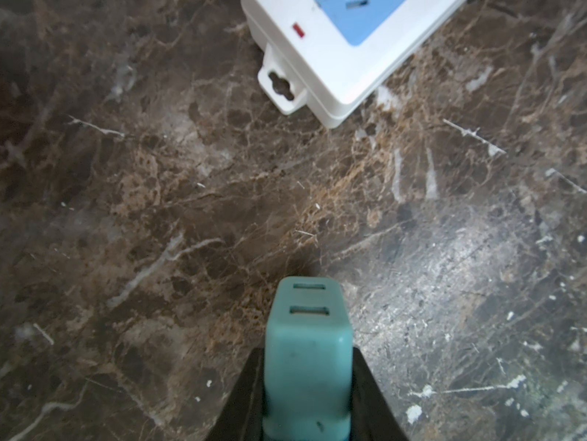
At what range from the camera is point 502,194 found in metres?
0.118

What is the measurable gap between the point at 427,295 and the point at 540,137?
0.092 meters

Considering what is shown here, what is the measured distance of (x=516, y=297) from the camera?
0.399 ft

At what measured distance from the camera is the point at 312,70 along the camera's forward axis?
8.5cm

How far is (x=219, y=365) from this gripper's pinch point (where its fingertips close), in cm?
5.1

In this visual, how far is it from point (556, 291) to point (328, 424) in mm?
138

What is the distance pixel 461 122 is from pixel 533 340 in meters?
0.112

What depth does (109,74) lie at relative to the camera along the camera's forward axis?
11.4 cm

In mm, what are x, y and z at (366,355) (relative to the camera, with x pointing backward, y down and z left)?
(-123, 64, -37)

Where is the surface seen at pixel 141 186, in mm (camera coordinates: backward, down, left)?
(-117, -15, 70)

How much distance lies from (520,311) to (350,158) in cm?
11.5

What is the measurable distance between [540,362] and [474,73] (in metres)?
0.143

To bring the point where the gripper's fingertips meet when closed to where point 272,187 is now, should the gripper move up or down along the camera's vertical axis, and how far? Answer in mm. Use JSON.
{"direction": "up", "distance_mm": 65}

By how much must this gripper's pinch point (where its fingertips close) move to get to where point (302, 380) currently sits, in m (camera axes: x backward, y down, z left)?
(0.025, -0.008, 0.002)

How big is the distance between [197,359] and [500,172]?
172 millimetres

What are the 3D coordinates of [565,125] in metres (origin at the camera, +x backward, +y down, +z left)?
(-0.116, -0.044, -0.136)

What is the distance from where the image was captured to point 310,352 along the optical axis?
6.9cm

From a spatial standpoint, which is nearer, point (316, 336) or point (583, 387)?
point (316, 336)

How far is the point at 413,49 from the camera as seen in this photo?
98 millimetres

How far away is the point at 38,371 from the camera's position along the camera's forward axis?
0.122 meters

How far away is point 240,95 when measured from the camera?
0.378 ft

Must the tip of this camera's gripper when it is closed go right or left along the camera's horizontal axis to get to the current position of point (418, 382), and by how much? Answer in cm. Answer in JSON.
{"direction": "right", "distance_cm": 6.0}

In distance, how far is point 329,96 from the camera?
87 millimetres

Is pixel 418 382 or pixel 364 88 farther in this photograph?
pixel 418 382
